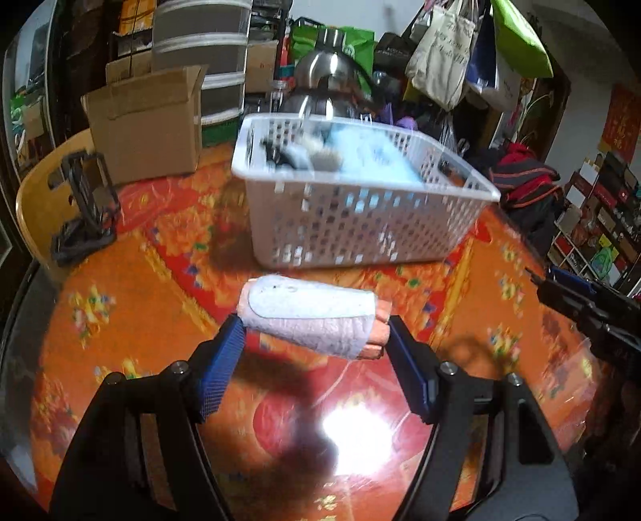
1. Estimate the true distance between the point at (x=245, y=429) and the point at (x=213, y=66).
0.612 m
2. How far does the point at (x=195, y=305) lie from the point of view of this shot?
0.226 m
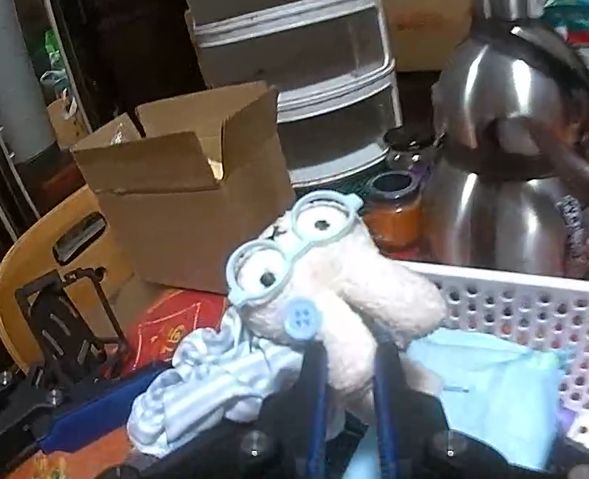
3. Estimate the true distance between the point at (x=250, y=346) and the point at (x=370, y=381).
0.048 m
4. How far does the point at (x=64, y=48) lie from the point of view of this shot?
0.787 m
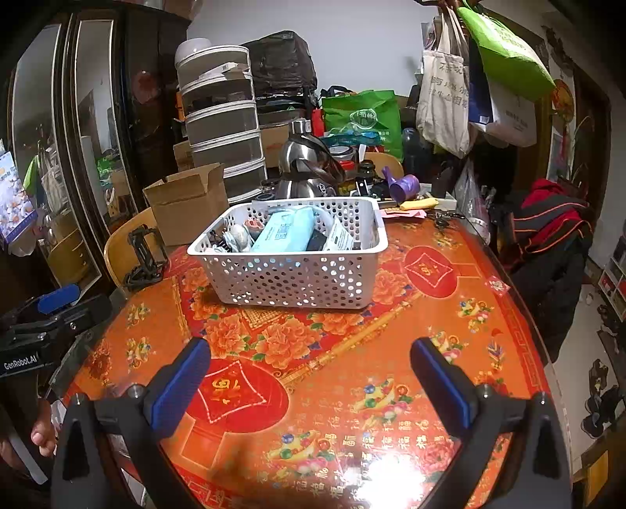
5. Estimate the true distance between the point at (x=392, y=136) and the point at (x=491, y=215).
0.601 m
6. How far does the point at (x=283, y=475) lie from the point of view of this shot?
0.191 m
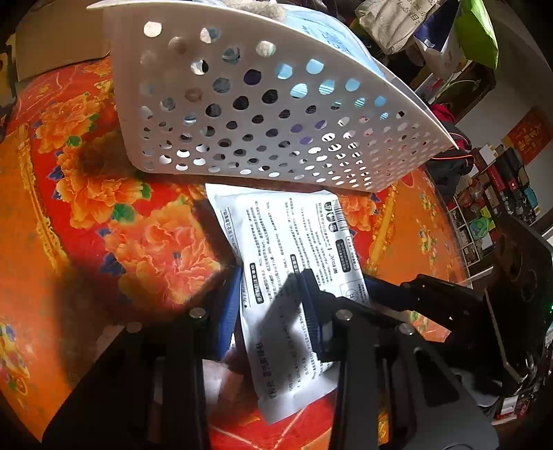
7. Estimate the true distance between the point at (x=249, y=69) and the point at (x=284, y=81).
0.017 m
8. How far does the point at (x=149, y=121) lie from the point of view of this shot?
0.091 m
